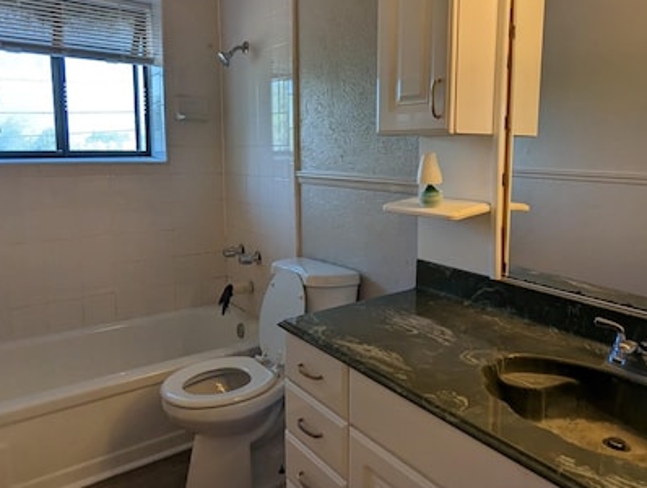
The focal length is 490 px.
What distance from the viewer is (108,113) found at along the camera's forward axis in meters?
2.69

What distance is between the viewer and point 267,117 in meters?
2.43

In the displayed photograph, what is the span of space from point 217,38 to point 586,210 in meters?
2.28

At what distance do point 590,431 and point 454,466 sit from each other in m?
0.35

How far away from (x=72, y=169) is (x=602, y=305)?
7.90 feet

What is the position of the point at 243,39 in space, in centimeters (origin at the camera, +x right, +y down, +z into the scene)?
(-42, -109, 257)

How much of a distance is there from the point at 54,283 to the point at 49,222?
1.01 feet

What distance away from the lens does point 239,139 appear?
107 inches

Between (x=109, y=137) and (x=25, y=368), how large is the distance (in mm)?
1206

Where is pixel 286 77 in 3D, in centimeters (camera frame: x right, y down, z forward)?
(-16, -77, 223)

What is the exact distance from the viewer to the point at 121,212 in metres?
2.68

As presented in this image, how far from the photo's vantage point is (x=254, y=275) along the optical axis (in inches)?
108

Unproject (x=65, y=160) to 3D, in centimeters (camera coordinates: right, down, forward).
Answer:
(-127, -43, 253)

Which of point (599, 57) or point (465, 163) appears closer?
point (599, 57)

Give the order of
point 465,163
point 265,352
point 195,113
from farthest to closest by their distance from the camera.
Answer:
1. point 195,113
2. point 265,352
3. point 465,163

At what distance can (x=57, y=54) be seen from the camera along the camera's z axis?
2444 mm

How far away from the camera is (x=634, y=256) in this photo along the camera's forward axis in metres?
1.15

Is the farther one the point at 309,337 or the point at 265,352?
the point at 265,352

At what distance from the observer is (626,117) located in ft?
3.65

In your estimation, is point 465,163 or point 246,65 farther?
point 246,65

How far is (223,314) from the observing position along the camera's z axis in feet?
9.29

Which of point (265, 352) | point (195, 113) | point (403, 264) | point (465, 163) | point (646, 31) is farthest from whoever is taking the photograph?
point (195, 113)

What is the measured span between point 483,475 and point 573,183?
2.56 ft
